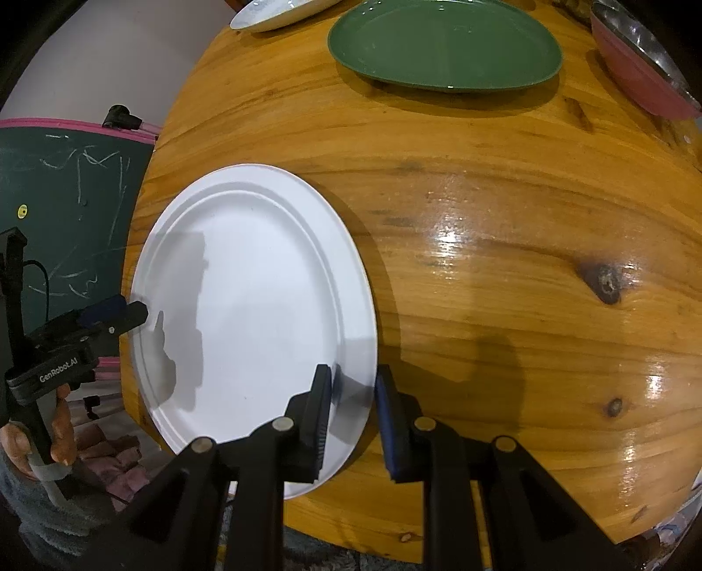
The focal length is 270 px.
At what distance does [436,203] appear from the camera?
125 mm

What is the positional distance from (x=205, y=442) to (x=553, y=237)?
16.9 cm

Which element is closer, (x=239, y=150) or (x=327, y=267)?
(x=327, y=267)

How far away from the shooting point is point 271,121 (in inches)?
6.44

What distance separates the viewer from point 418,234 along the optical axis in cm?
12.8

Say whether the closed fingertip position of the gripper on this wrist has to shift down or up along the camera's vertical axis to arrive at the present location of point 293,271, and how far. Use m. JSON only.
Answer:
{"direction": "up", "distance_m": 0.054}

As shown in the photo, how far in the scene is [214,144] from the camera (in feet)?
0.603

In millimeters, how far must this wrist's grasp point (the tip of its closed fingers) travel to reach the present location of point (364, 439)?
39

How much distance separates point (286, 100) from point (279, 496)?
233 millimetres

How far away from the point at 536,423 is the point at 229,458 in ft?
0.455

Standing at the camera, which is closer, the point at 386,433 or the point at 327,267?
the point at 386,433

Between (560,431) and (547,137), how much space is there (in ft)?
0.546

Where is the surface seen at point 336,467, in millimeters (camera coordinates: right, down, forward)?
(-8, 84, 118)

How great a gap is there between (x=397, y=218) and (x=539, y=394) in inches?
4.62

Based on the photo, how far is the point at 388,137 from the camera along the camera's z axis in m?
0.134

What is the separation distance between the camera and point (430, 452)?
6.4cm

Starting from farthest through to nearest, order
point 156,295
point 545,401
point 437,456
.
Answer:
point 156,295 → point 545,401 → point 437,456

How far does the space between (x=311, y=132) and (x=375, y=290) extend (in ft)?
0.378

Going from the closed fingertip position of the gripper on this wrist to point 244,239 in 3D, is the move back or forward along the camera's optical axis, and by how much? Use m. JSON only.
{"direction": "forward", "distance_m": 0.029}

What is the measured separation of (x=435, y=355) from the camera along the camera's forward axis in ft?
0.406

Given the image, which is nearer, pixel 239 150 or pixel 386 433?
pixel 386 433

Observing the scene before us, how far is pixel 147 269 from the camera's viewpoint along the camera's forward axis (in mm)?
181

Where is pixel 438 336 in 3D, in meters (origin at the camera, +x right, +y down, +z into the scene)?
(0.042, 0.016, 0.124)

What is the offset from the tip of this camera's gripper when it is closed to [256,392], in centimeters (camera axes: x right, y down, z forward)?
(-6.1, 2.0, 2.5)

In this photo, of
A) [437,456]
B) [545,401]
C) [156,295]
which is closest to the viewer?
[437,456]

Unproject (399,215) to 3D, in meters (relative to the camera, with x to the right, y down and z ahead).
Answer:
(0.025, -0.045, 0.131)

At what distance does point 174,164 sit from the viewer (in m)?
0.205
